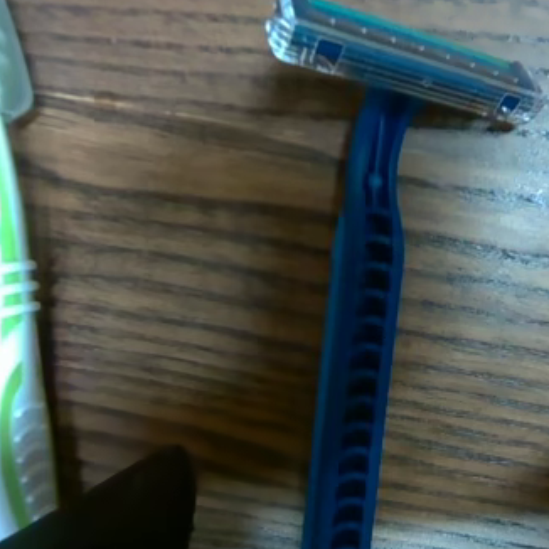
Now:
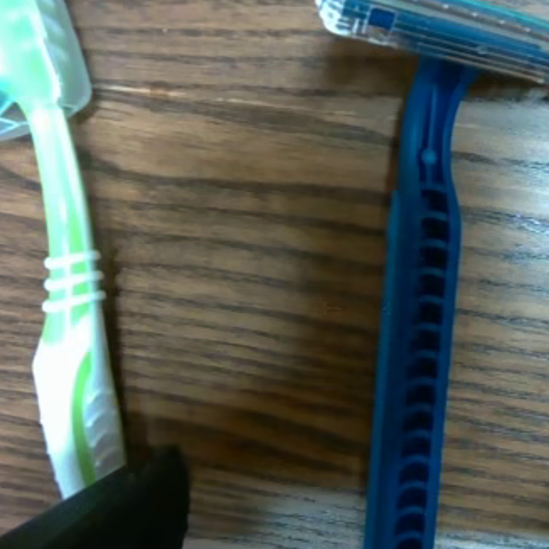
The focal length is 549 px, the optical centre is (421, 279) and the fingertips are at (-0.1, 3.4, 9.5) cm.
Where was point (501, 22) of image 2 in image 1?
[446, 58]
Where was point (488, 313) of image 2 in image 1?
[430, 334]
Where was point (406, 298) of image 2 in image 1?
[349, 319]
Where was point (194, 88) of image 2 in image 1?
[142, 100]
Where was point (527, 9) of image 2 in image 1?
[474, 43]
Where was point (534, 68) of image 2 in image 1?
[478, 102]
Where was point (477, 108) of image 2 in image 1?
[423, 135]
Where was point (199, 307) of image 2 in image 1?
[140, 320]
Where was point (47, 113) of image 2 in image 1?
out of view
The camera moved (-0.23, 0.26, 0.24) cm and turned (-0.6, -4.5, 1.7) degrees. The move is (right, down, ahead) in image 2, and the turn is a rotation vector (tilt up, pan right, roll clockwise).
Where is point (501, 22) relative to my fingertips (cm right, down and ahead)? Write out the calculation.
In image 1: (446, 58)
Lens distortion: small
Without the rotation = (446, 58) rotated by (0.6, 4.5, -1.7) degrees = (483, 49)
Shift in y = 49 - 22 = 27 px
Pixels from centre = 49 - 279 = -230 px
Depth = (focal length · move down - pixels from centre · move ahead) / shift = (549 · 0.26 - (-230) · 0.24) / 27 = (142.74 - (-55.2)) / 27 = 197.94 / 27 = 7.3 cm
Right of the camera = (x - centre x) · depth / focal length = (501 - 421) · 7.3 / 549 = 1.1 cm
Down from the camera = (y - centre y) · depth / focal length = (22 - 279) · 7.3 / 549 = -3.4 cm
From the fingertips = (right, down, depth) - fingertips = (1.1, -3.4, 7.3) - (-0.1, 3.4, 9.5) = (1.2, -6.8, -2.2) cm
Between the fingers? no
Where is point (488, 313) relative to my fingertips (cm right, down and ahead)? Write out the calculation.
In image 1: (430, 334)
Lens distortion: small
Without the rotation = (430, 334) rotated by (0.6, 4.5, -1.7) degrees = (475, 327)
Shift in y = 327 - 313 = 14 px
Pixels from centre = 327 - 279 = 48 px
Depth = (focal length · move down - pixels from centre · move ahead) / shift = (549 · 0.26 - 48 · 0.24) / 14 = (142.74 - 11.52) / 14 = 131.22 / 14 = 9.4 cm
Right of the camera = (x - centre x) · depth / focal length = (488 - 421) · 9.4 / 549 = 1.1 cm
Down from the camera = (y - centre y) · depth / focal length = (313 - 279) · 9.4 / 549 = 0.6 cm
From the fingertips = (right, down, depth) - fingertips = (1.1, 0.6, 9.4) - (-0.1, 3.4, 9.5) = (1.2, -2.8, -0.1) cm
Between the fingers? no
